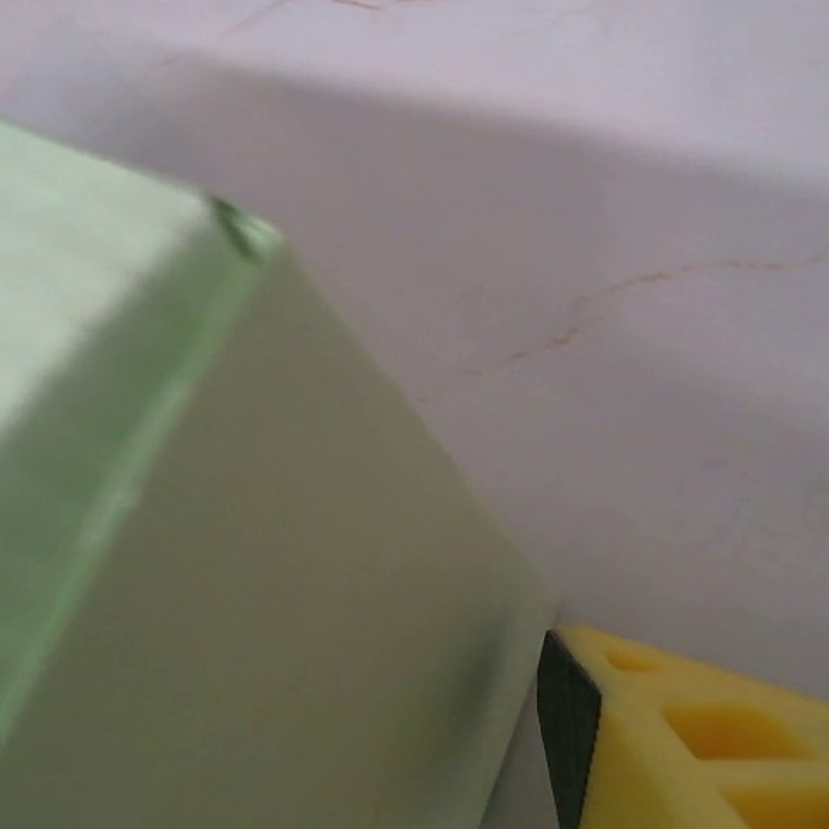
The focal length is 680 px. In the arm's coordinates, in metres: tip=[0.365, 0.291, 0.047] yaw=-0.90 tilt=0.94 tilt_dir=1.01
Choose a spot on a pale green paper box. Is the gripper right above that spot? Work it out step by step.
Pale green paper box: pixel (49, 479)
Where the gripper would land: (394, 657)
Error right in the image ≈ 0.004 m
Error up in the image ≈ 0.007 m
Image right, in the arm's axes = (cos(yaw), sin(yaw)) = (cos(-0.90), sin(-0.90)) = (0.622, -0.783)
Image up, in the arm's axes = (-sin(yaw), cos(yaw)) = (0.783, 0.622)
Move = error right × image right + error up × image up = 0.004 × (0.622, -0.783) + 0.007 × (0.783, 0.622) = (0.008, 0.001) m
New position = tip + move = (0.365, 0.291) + (0.008, 0.001) = (0.373, 0.292) m
Distance to move = √(0.008² + 0.001²) = 0.008 m
Lined up (within 0.02 m)? 0.008 < 0.02, so yes
